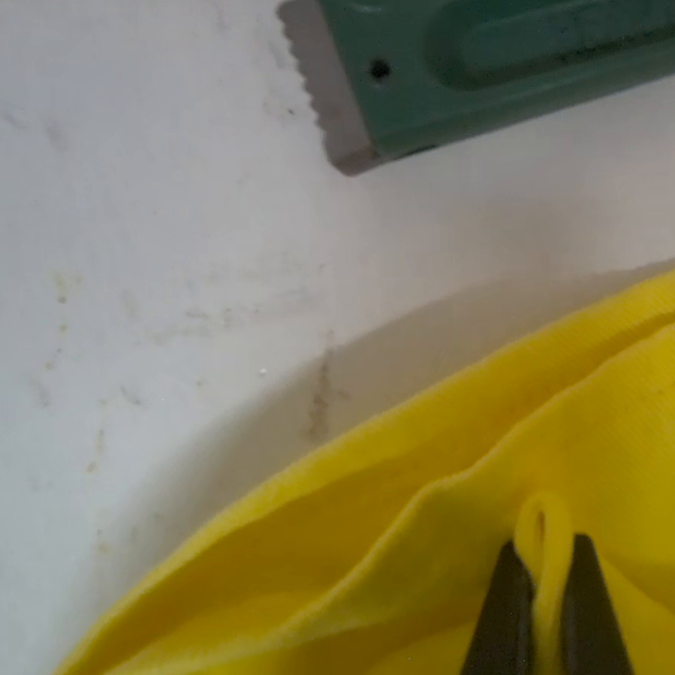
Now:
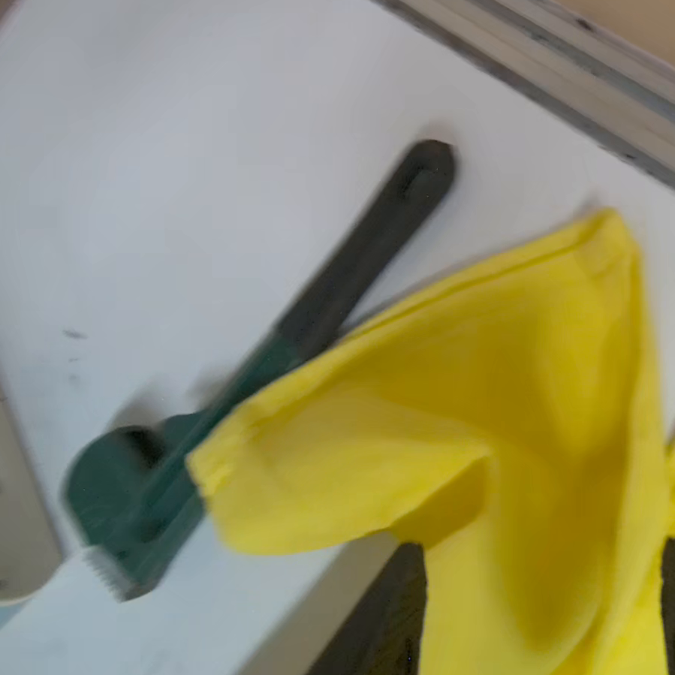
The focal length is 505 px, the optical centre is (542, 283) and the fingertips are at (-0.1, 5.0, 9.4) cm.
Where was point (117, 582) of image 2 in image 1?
[333, 113]
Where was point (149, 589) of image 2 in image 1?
[386, 160]
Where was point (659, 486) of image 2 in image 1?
out of view
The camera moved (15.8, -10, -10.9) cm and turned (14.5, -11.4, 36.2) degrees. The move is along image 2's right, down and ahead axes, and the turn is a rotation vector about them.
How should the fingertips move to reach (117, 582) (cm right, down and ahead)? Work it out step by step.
Match in image 1: (333, 113)
Lens distortion: small
With the camera's turn undone = (333, 113) rotated by (-14.5, 11.4, -36.2) degrees = (424, 357)
Shift in x = 424 − 117 = 307 px
Pixels from centre = 424 − 542 = -118 px
Depth = (focal length × move right − pixels from centre × move ahead) / shift = (505 × 15.8 − (-118) × (-10.9)) / 307 = (7979 − 1286.2) / 307 = 6692.8 / 307 = 21.8 cm
Right of the camera ≈ -18.5 cm
Down from the camera ≈ 12.1 cm
Offset = (right, down, depth) − fingertips = (-18.5, 12.1, 21.8) − (-0.1, 5.0, 9.4) = (-18.4, 7.1, 12.4) cm
Would the fingertips close on that exact spot? no
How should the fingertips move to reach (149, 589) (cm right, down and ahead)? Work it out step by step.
Match in image 1: (386, 160)
Lens distortion: small
With the camera's turn undone = (386, 160) rotated by (-14.5, 11.4, -36.2) degrees = (485, 364)
Shift in x = 485 − 149 = 336 px
Pixels from centre = 485 − 542 = -57 px
Depth = (focal length × move right − pixels from centre × move ahead) / shift = (505 × 15.8 − (-57) × (-10.9)) / 336 = (7979 − 621.3) / 336 = 7357.7 / 336 = 21.9 cm
Right of the camera ≈ -17.2 cm
Down from the camera ≈ 12.5 cm
Offset = (right, down, depth) − fingertips = (-17.2, 12.5, 21.9) − (-0.1, 5.0, 9.4) = (-17.1, 7.5, 12.5) cm
Would the fingertips close on that exact spot? no
